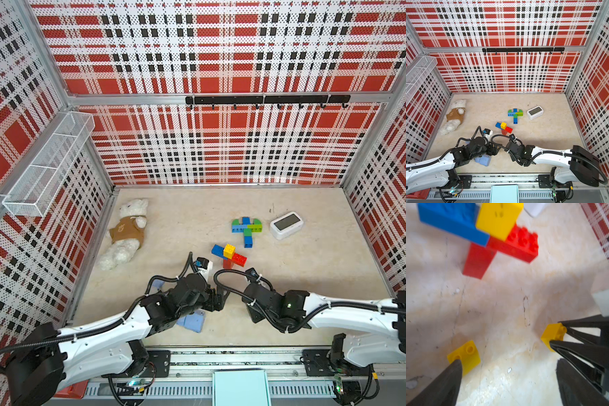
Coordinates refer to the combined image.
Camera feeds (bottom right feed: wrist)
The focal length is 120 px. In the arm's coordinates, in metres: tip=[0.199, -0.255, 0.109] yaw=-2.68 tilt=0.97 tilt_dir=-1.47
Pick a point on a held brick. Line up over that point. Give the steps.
Held brick: pixel (552, 334)
Going straight down, the gripper lands at: (481, 361)
Offset right in the picture ~ 0.101 m
Offset up in the picture ~ 0.035 m
Picture right, in the arm's axes = (cos(yaw), sin(yaw)) = (cos(-2.68), sin(-2.68)) = (-0.895, -0.445)
Picture up, in the arm's axes = (-sin(yaw), cos(yaw)) = (0.445, -0.895)
Move = offset right * picture right + offset up * picture up = 0.101 * (-0.895, -0.445) + 0.035 * (0.445, -0.895) = (-0.075, -0.076) m
Goal = tip + move = (0.199, -0.255) + (-0.075, -0.076) = (0.124, -0.331) m
Length of the move = sqrt((-0.075)**2 + (-0.076)**2) = 0.107 m
Lined up before the move (within 0.02 m)? 0.107 >= 0.02, so no
